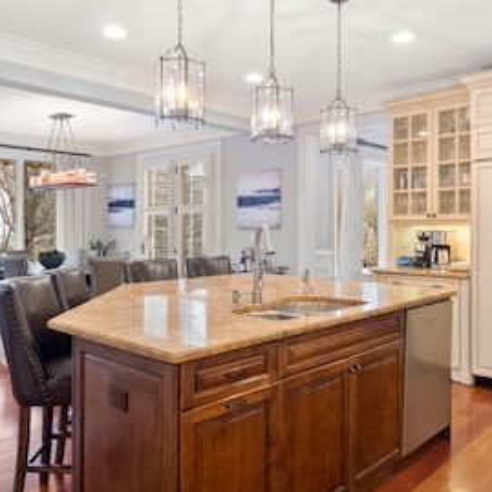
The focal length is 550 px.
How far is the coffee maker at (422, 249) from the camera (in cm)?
519.1
